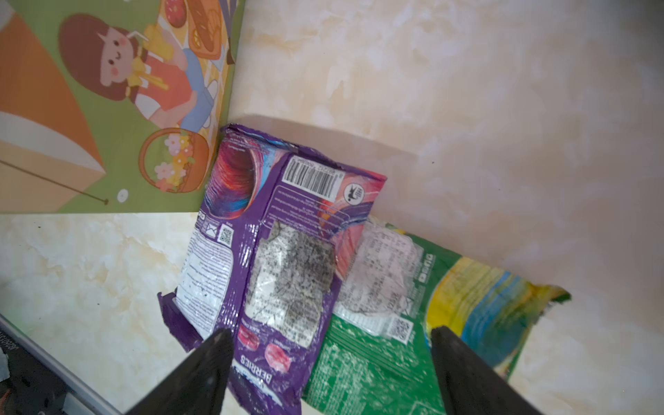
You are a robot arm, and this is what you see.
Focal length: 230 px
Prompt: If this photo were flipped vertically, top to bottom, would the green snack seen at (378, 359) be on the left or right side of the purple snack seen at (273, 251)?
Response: right

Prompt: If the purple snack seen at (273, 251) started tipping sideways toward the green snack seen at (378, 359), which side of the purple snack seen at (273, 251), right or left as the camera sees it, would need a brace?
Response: right

